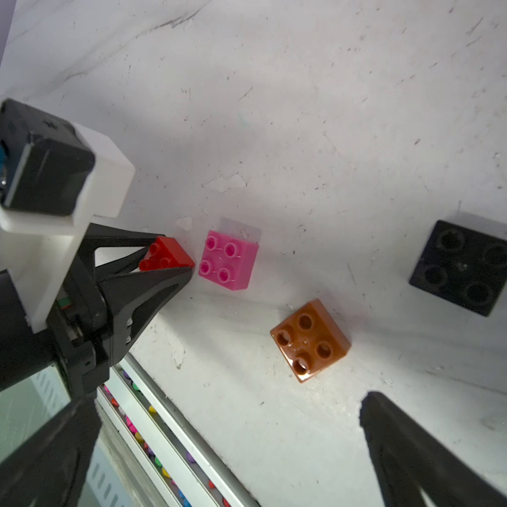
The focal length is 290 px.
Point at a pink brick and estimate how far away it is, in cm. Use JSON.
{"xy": [227, 260], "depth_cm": 19.1}
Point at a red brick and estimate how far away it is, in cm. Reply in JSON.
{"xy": [166, 256], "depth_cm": 21.7}
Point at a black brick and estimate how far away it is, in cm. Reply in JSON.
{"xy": [464, 268], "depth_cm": 12.6}
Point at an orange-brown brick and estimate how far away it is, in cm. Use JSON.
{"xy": [309, 339], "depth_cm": 16.0}
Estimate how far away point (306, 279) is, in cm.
18.2
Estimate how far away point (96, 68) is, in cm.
31.6
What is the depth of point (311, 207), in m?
0.183
